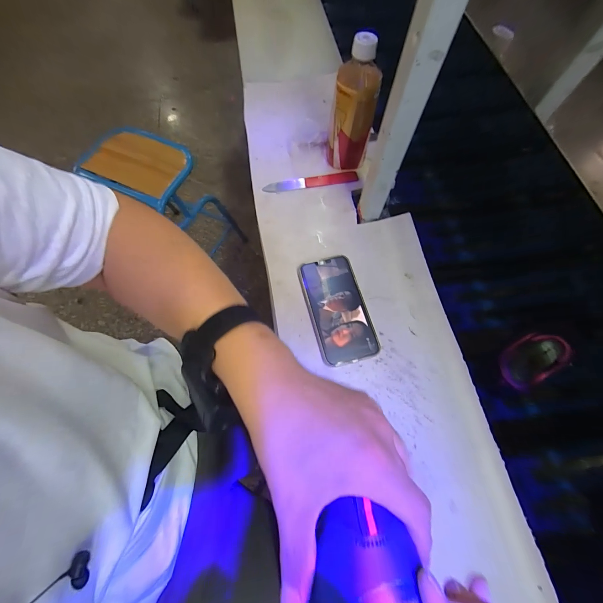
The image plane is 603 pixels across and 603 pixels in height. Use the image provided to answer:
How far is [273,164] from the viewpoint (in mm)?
533

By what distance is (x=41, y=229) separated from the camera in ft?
0.69

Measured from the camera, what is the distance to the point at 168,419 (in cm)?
39.1

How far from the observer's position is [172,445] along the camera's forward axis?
1.204 ft

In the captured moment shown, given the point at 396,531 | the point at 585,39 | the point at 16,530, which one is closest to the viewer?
the point at 396,531

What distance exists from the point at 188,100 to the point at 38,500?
6.835ft

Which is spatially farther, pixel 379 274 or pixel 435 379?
pixel 379 274

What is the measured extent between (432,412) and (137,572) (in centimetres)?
40.6

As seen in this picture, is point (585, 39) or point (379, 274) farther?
point (379, 274)

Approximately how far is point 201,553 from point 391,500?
40.0 centimetres

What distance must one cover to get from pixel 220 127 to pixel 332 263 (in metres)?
1.53

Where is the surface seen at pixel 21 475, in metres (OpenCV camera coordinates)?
(-0.192, 0.119, 0.196)

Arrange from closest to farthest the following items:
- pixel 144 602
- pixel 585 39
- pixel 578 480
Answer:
pixel 585 39 → pixel 144 602 → pixel 578 480

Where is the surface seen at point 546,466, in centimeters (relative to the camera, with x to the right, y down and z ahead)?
(35.3, 23.9, 41.4)

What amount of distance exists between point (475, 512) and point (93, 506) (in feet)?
1.33

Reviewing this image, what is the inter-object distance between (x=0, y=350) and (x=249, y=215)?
1255mm

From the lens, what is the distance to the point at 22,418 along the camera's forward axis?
197 mm

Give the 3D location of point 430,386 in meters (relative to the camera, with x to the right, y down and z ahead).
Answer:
(0.174, 0.115, 0.388)

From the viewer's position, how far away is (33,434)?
0.20 m

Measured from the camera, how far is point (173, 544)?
36.4 cm

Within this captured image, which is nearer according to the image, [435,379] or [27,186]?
[27,186]

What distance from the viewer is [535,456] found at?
0.42 meters

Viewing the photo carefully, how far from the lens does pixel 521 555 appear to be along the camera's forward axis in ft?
1.06
